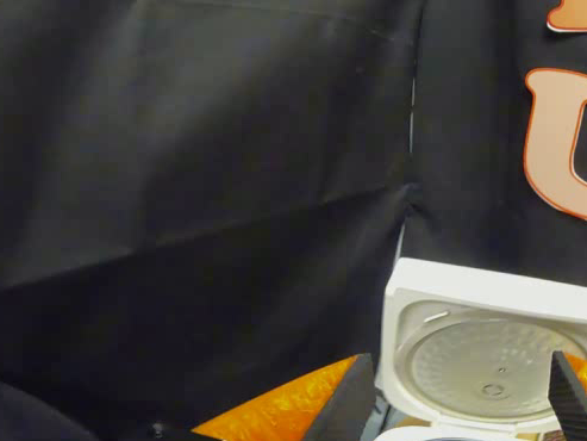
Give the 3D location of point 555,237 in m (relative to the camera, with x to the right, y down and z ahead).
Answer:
(0.528, 0.046, 0.641)

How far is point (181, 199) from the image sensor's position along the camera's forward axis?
0.608 meters

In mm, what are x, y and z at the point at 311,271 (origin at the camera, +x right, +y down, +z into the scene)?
(36, 124, 833)

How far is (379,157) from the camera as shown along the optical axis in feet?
2.850

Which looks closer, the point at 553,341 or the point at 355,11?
the point at 553,341

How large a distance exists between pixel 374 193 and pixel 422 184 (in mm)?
141

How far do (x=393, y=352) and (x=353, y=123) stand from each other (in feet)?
1.914

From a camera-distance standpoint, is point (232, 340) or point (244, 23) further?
point (232, 340)

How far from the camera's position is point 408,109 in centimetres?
88.8

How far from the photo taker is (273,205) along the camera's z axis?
721mm

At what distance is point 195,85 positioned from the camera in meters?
0.572

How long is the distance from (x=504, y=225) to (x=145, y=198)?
2.454 ft

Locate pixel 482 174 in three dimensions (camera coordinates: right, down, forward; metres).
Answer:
(0.438, -0.124, 0.802)

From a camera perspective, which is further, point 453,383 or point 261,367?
point 261,367

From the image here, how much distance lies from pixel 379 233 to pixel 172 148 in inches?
22.67

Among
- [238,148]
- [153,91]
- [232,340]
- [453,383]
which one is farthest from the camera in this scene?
[232,340]

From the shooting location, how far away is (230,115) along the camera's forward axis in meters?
0.621

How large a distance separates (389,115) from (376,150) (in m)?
0.105

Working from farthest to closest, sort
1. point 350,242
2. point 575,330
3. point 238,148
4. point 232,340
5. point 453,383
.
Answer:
point 350,242 > point 232,340 > point 238,148 > point 453,383 > point 575,330

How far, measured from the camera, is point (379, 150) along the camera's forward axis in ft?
2.832

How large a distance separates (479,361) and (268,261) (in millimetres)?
497

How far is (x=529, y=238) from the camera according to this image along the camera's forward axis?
2.312ft

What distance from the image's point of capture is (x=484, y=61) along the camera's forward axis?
737 millimetres
